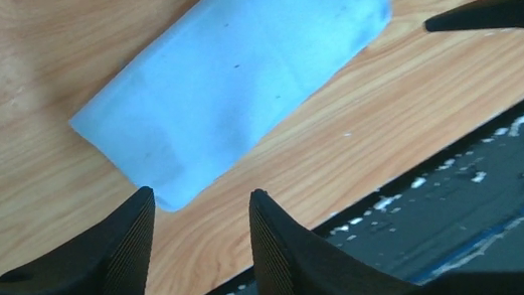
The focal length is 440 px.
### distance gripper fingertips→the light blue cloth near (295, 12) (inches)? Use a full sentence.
The distance separating the light blue cloth from the fingertips is 3.6 inches.

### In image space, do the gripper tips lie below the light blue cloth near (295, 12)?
Yes.

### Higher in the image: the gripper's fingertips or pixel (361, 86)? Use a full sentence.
In the image, pixel (361, 86) appears higher than the gripper's fingertips.

